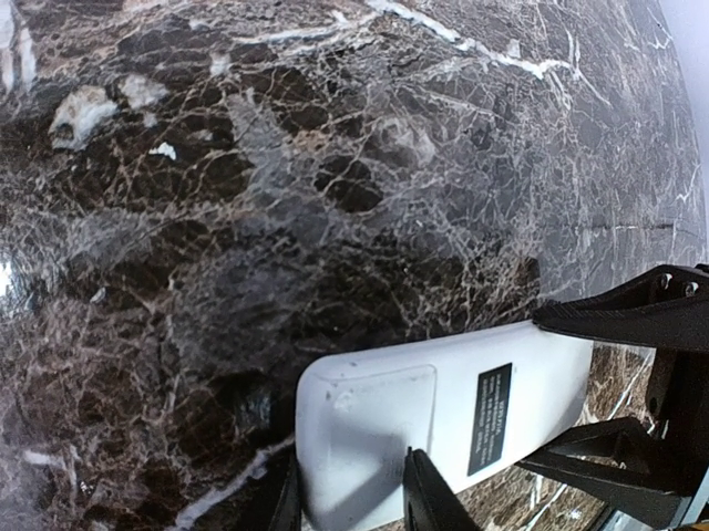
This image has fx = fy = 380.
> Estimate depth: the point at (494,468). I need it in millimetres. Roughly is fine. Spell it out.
one hundred eleven millimetres
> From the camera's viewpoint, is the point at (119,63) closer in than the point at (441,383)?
yep
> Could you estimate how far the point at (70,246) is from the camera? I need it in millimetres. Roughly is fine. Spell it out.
sixty-three millimetres
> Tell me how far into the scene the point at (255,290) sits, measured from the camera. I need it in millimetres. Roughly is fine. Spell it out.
eighty-one millimetres
